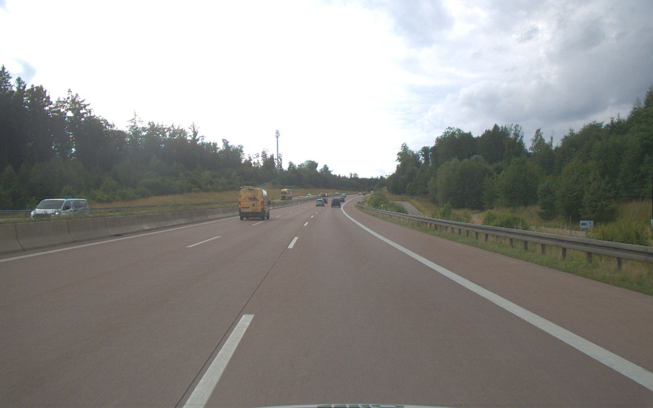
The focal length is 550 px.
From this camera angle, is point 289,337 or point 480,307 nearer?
point 289,337

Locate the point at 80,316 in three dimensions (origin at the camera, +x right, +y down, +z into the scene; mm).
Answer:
(-3379, 1484, 7371)

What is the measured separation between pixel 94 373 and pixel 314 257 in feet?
34.8

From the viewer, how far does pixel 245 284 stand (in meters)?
10.4

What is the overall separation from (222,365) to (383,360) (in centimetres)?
157

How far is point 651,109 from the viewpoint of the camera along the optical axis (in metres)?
59.8

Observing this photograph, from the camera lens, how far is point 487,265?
1385 cm

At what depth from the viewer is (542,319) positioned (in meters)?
7.39

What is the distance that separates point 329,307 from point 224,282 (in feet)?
10.6

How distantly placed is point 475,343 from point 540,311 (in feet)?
7.81

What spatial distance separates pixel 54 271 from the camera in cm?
1225

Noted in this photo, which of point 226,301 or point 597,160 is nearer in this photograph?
point 226,301

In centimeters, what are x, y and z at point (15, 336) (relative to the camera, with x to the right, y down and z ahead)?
(-361, 148, 627)

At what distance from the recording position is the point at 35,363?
5195 mm

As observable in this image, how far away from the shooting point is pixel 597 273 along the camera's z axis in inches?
462

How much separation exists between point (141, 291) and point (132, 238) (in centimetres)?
1482

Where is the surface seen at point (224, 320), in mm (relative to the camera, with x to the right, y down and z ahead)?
(-1412, 1500, 7224)

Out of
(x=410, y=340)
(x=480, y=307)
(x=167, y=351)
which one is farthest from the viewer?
(x=480, y=307)

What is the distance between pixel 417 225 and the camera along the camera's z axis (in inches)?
1386

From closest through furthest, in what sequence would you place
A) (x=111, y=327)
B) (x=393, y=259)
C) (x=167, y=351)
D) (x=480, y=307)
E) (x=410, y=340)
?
(x=167, y=351), (x=410, y=340), (x=111, y=327), (x=480, y=307), (x=393, y=259)

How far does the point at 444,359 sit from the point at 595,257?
8888 millimetres

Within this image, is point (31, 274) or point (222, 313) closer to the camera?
point (222, 313)

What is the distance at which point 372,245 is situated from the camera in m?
20.3
